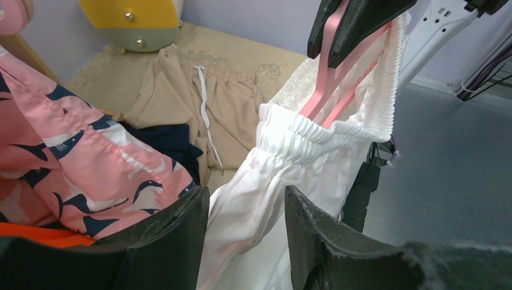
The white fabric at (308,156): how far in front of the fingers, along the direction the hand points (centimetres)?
1.9 cm

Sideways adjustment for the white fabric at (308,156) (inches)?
Right by 1.4 in

